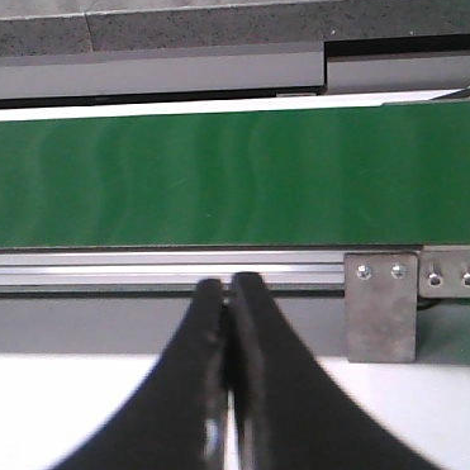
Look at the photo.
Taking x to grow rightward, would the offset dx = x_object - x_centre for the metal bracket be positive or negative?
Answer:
Positive.
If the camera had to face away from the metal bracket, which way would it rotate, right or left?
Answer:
Left.
